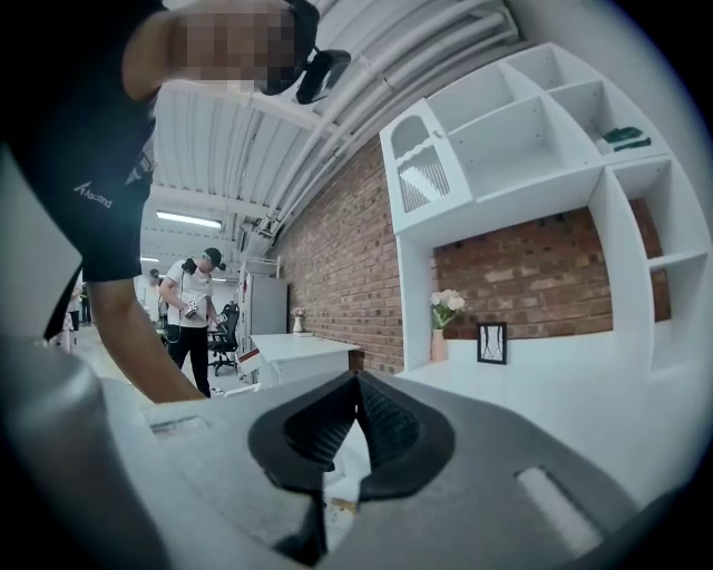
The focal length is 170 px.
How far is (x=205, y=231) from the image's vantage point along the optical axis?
312.8 centimetres

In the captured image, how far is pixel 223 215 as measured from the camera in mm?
2728

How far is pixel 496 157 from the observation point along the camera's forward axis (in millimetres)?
512

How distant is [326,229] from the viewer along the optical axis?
175.6 centimetres

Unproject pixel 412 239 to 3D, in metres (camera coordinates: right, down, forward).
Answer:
(0.231, -0.187, 0.692)

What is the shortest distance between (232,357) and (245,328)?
51.46 inches

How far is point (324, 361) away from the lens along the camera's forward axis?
1001 millimetres

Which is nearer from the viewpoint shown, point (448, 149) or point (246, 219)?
point (448, 149)

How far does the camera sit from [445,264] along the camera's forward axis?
78.6 centimetres

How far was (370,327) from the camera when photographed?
1.149 m

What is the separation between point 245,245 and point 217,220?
4.163ft

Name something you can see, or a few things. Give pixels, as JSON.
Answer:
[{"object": "person", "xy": [195, 313]}]

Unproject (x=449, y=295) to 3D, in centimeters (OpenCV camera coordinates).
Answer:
(36.5, 4.9, 63.0)

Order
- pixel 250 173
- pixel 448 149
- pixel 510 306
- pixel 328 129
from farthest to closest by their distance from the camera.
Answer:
pixel 250 173, pixel 328 129, pixel 510 306, pixel 448 149

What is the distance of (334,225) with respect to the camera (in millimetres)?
1644

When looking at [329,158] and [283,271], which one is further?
[283,271]

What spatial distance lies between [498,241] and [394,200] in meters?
0.483

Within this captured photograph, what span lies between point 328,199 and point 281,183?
110.1 centimetres
